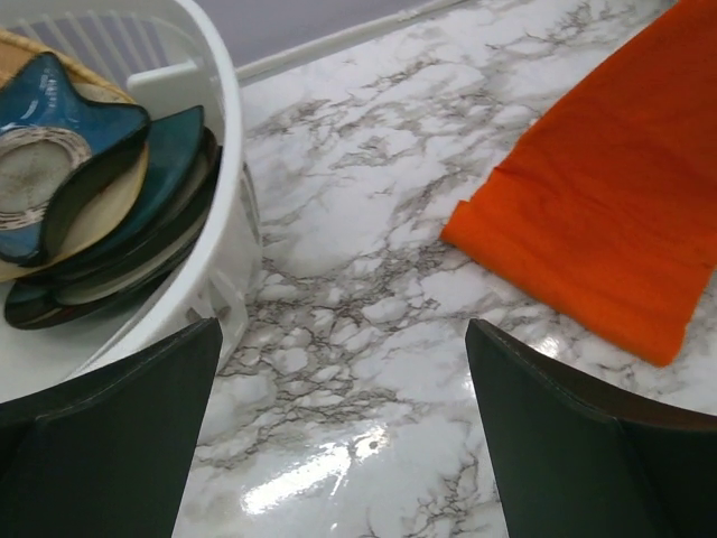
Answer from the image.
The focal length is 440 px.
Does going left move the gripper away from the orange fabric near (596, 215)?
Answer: yes
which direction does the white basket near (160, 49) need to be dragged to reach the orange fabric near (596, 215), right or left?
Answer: right
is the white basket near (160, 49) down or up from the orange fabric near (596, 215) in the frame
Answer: up
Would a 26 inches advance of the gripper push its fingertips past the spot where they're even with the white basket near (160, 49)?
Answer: yes
